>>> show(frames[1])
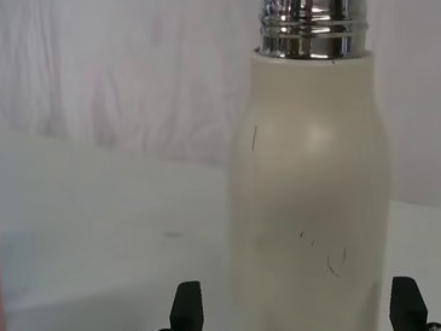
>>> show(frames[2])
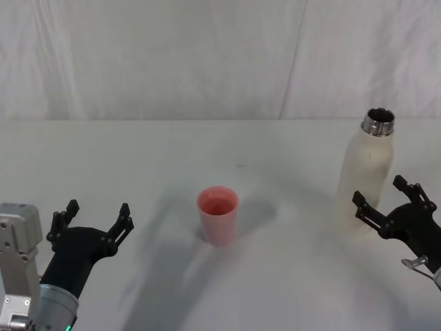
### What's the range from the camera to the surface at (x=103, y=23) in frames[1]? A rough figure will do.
714 mm

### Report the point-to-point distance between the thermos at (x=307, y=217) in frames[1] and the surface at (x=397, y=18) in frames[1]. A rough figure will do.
404 mm

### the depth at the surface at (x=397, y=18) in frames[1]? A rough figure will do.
490 mm

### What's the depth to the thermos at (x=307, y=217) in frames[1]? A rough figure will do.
164 mm

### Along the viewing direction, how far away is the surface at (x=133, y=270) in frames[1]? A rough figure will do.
412 mm

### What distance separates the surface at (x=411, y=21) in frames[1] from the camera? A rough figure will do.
483 mm

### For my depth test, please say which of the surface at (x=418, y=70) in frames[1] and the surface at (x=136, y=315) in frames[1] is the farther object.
The surface at (x=418, y=70) in frames[1]

